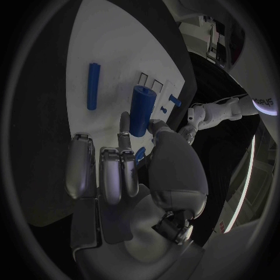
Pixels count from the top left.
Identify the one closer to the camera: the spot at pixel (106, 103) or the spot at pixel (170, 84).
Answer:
The spot at pixel (106, 103).
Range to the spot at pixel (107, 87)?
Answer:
Approx. 10.8 centimetres.
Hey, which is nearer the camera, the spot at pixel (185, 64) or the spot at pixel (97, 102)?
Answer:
The spot at pixel (97, 102).
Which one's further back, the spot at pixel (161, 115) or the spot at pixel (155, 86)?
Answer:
The spot at pixel (161, 115).
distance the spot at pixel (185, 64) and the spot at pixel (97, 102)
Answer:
Approx. 31.2 centimetres.
